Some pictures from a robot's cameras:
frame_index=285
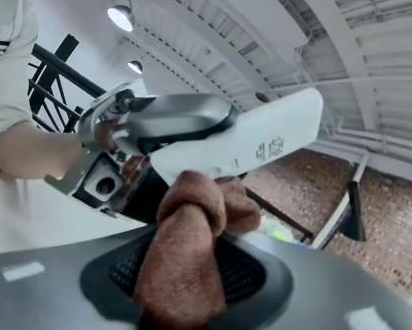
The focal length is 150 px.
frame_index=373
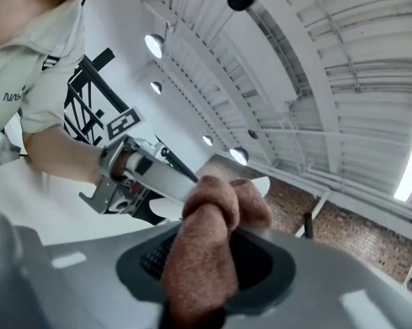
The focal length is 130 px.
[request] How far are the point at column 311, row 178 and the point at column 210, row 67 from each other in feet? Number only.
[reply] 11.1
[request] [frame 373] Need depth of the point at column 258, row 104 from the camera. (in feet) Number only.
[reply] 8.6
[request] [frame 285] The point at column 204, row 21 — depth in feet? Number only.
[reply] 6.8
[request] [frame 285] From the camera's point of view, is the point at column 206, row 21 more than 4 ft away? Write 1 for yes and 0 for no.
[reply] 1
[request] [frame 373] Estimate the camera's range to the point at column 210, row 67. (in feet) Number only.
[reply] 7.8
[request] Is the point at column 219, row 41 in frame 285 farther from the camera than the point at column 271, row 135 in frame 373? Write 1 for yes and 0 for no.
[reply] 0
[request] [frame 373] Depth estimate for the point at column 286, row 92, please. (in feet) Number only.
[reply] 4.9
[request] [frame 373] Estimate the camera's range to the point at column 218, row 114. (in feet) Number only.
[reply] 15.1
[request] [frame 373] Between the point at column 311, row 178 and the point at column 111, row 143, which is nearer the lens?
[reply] point at column 111, row 143
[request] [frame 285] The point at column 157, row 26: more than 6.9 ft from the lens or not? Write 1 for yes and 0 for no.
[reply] 1
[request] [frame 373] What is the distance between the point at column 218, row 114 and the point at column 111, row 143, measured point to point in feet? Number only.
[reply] 16.0
